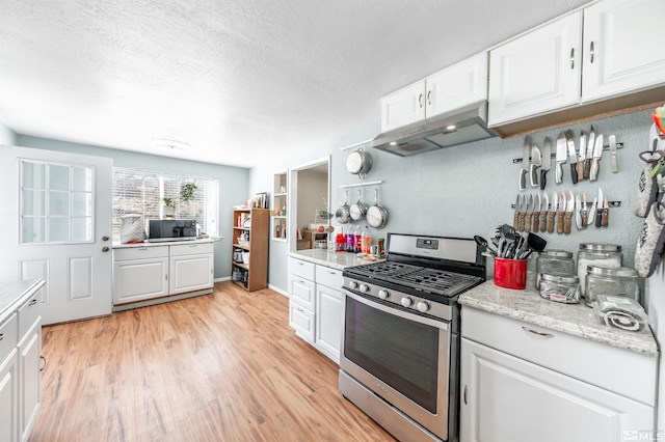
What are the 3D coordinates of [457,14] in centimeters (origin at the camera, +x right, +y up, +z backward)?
(62, 103, -123)

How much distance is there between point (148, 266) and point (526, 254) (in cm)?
433

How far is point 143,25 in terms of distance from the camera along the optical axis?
1331 mm

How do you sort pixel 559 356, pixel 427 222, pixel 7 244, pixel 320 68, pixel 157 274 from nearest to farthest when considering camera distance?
1. pixel 559 356
2. pixel 320 68
3. pixel 427 222
4. pixel 7 244
5. pixel 157 274

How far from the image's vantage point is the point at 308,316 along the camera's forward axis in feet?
8.01

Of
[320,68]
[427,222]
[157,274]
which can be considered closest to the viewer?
[320,68]

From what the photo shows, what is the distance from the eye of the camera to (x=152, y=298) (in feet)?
11.7

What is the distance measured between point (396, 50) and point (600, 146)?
4.08 ft

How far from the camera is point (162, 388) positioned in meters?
1.88

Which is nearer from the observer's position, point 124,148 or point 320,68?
point 320,68

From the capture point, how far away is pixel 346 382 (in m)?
1.78

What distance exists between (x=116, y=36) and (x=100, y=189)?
249 cm

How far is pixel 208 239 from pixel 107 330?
1.77 meters

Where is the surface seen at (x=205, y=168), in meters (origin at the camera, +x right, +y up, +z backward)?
(-2.41, 0.99, -4.71)

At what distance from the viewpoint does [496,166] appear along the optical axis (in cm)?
173

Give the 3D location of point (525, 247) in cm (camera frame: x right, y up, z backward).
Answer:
(109, -15, -141)

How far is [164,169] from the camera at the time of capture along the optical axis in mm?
4301

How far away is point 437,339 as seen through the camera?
4.31 ft

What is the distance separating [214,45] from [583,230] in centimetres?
239

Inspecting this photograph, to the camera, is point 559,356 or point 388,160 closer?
point 559,356

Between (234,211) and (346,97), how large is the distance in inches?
142

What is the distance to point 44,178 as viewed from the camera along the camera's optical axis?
2.87 metres
